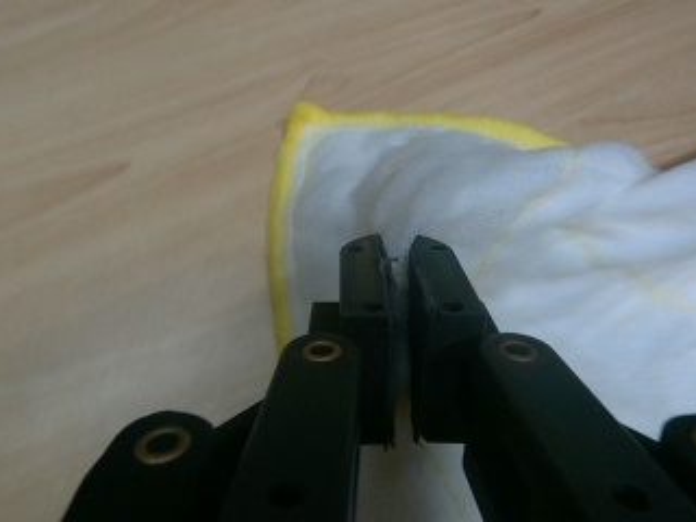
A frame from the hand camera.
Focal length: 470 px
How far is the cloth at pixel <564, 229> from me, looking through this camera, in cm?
About 13.5 centimetres from the camera.
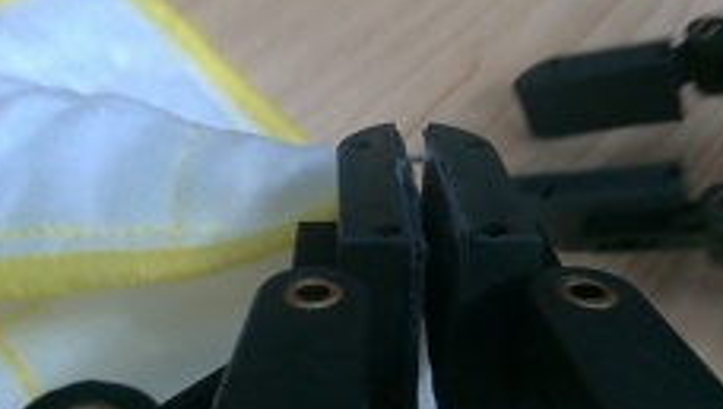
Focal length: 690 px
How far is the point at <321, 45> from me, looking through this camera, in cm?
About 20.3 centimetres from the camera.
